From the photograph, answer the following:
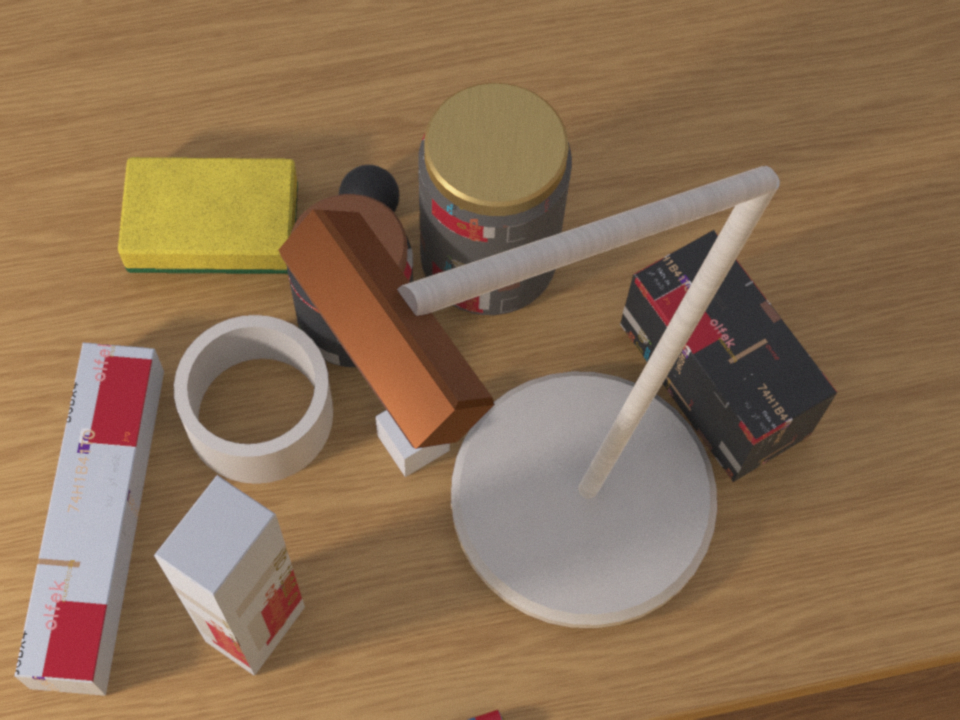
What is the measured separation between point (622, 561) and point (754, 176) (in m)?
0.332

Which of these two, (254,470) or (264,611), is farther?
(254,470)

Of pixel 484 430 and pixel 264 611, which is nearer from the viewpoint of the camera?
pixel 264 611

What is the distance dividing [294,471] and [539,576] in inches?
6.46

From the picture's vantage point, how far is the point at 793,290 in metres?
0.997

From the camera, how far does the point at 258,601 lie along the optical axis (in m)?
0.801

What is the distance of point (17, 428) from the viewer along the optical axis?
0.944m

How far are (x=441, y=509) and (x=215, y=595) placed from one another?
230 mm

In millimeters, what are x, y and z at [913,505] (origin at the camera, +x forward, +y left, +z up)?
(939, -267, -90)

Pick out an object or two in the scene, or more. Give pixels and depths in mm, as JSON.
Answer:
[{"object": "sponge", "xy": [207, 215], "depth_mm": 974}]

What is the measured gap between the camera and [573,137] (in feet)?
3.409

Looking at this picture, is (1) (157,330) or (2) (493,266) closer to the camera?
(2) (493,266)

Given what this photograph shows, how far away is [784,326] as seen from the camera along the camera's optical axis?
0.905 metres

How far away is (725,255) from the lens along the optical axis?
2.254ft

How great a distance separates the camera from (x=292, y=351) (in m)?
0.941

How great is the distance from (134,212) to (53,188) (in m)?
0.077

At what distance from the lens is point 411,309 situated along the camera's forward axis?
526 mm

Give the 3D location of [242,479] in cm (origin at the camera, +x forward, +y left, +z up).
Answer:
(92.9, 14.5, -7.3)
